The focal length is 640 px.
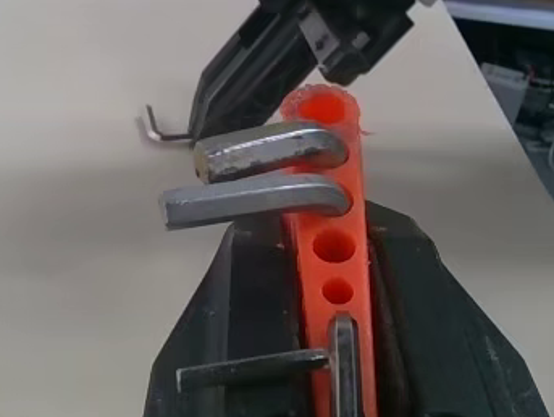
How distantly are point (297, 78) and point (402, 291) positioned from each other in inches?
6.96

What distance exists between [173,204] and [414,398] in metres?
0.031

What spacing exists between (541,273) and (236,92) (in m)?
0.131

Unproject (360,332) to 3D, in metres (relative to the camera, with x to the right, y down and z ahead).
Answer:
(0.009, 0.013, 0.069)

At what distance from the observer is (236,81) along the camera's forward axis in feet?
0.777

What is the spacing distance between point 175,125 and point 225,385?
0.732ft

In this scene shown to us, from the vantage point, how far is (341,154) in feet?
0.246

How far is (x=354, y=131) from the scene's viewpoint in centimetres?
7.7

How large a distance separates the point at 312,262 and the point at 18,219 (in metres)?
0.179

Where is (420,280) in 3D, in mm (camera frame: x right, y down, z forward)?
(16, 8, 74)

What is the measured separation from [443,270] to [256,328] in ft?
0.081

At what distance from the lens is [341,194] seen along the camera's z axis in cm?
7.3

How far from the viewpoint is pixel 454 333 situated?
0.220ft

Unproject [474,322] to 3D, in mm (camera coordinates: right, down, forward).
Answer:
(21, 12, 69)

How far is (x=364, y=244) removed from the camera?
0.240ft

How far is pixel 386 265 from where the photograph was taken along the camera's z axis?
7.6cm

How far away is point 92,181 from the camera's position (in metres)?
0.242

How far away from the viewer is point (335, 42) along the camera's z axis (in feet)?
0.684
